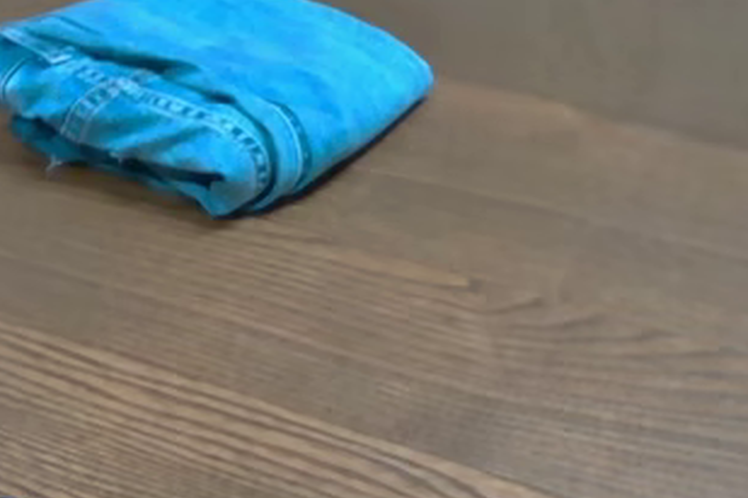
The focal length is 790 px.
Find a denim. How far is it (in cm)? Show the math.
Position in the image: (197, 83)
Edges: (10, 23), (366, 142)
Span in the image = √((366 - 10)² + (142 - 23)²) = 375 px
Actual span ≈ 21.2 cm
Depth = focal length × actual span / span in the image = 790 × 21.2 / 375 = 44.7 cm
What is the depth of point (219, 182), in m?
0.41
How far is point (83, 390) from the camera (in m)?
0.32
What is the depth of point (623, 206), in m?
0.49
